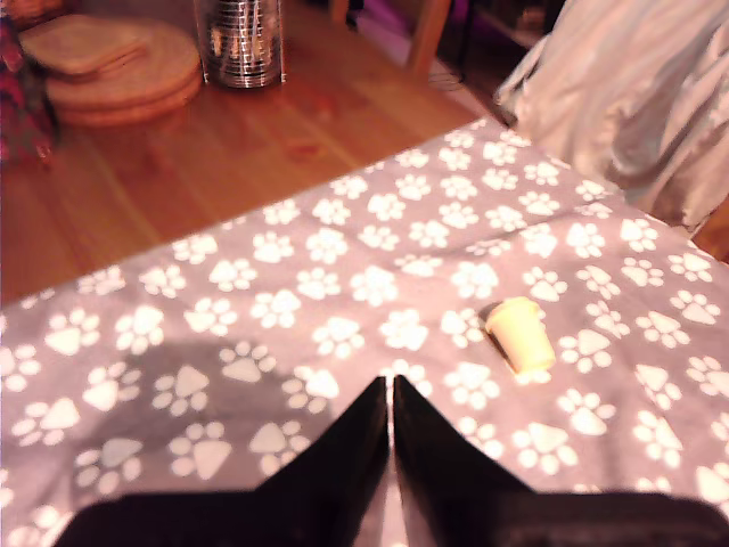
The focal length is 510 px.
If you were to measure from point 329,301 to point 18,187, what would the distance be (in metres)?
0.29

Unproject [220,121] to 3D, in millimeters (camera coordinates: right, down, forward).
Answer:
(-149, -158, 520)

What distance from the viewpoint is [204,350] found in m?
0.32

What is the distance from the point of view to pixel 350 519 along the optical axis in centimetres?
7.2

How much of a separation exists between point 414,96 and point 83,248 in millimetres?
381

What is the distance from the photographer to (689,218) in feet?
1.81

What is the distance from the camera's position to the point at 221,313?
34.6 centimetres

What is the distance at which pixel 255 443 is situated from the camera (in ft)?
0.93

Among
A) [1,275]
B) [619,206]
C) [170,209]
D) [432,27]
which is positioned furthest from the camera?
[432,27]

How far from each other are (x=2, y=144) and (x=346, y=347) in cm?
34.4

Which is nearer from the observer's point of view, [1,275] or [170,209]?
[1,275]

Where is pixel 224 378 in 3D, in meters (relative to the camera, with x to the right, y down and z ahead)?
(-0.087, 0.061, 0.311)

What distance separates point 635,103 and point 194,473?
59.3cm

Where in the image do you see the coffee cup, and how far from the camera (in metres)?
(522, 332), 0.322 metres

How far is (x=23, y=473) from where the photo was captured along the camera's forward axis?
0.855 ft

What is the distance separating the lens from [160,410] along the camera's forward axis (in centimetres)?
29.4

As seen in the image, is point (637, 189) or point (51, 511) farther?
point (637, 189)

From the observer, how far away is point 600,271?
1.322ft
